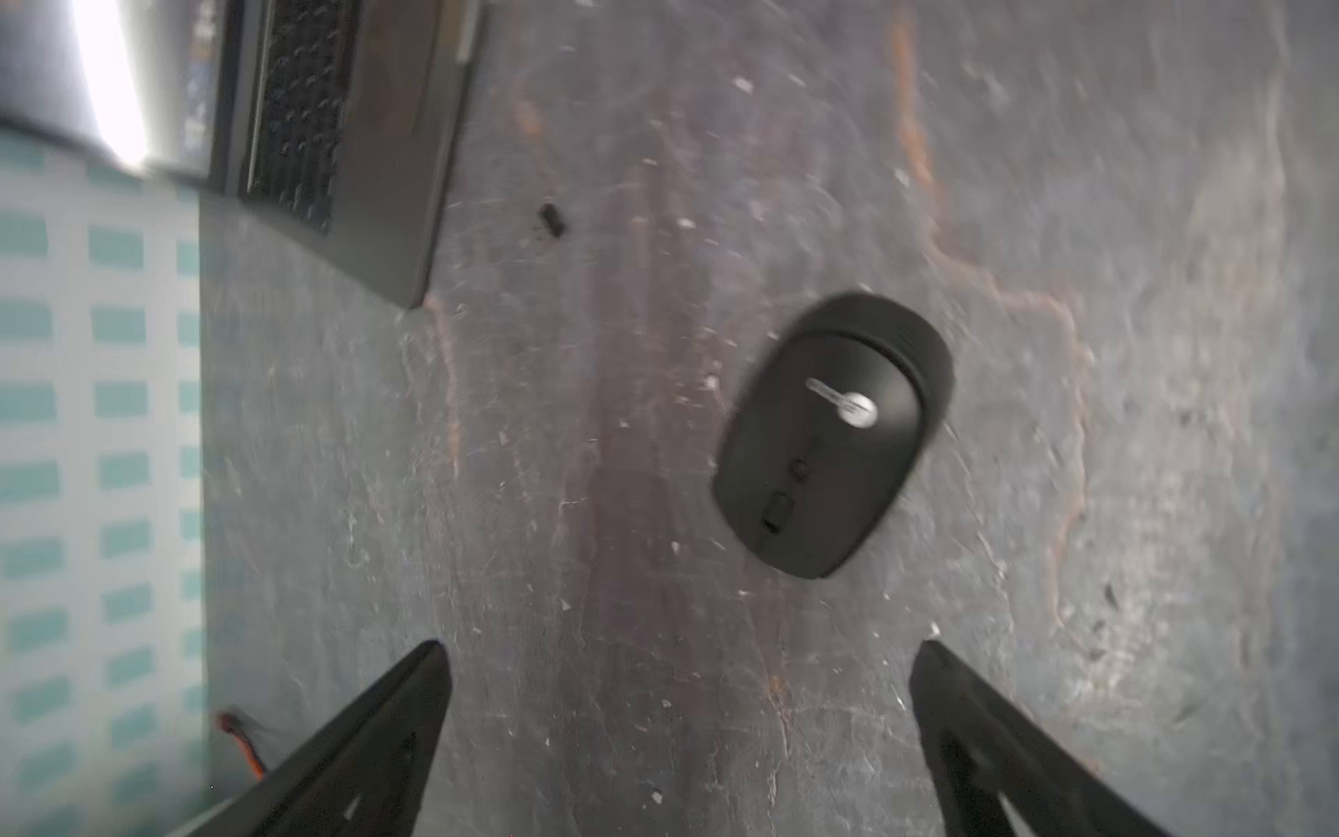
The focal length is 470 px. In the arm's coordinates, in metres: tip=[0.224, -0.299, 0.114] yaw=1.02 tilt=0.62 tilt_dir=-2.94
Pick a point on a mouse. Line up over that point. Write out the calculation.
Mouse: at (816, 480)
Where the gripper would land: (779, 545)
Offset right in the picture ≈ 0.014 m
Offset up in the picture ≈ 0.025 m
Picture right, in the arm's axes = (cos(yaw), sin(yaw)) = (cos(1.02), sin(1.02)) = (0.523, 0.852)
Picture up, in the arm's axes = (-sin(yaw), cos(yaw)) = (-0.852, 0.523)
Move = offset right × picture right + offset up × picture up = 0.014 × (0.523, 0.852) + 0.025 × (-0.852, 0.523) = (-0.014, 0.025) m
New position = tip + move = (0.224, -0.299) + (-0.014, 0.025) = (0.210, -0.274) m
Distance to move = √((-0.014)² + 0.025²) = 0.029 m
Lined up already (within 0.02 m)? 0.029 ≥ 0.02, so no
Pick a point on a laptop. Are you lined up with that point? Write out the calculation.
Laptop: at (286, 102)
Where the gripper would land: (779, 545)
Offset right in the picture ≈ -0.334 m
Offset up in the picture ≈ 0.237 m
Picture right, in the arm's axes = (cos(yaw), sin(yaw)) = (cos(1.02), sin(1.02)) = (0.523, 0.852)
Picture up, in the arm's axes = (-sin(yaw), cos(yaw)) = (-0.852, 0.523)
Move = offset right × picture right + offset up × picture up = -0.334 × (0.523, 0.852) + 0.237 × (-0.852, 0.523) = (-0.377, -0.161) m
New position = tip + move = (0.224, -0.299) + (-0.377, -0.161) = (-0.153, -0.460) m
Distance to move = √((-0.377)² + (-0.161)²) = 0.410 m
Lined up (within 0.02 m)? 0.410 ≥ 0.02, so no
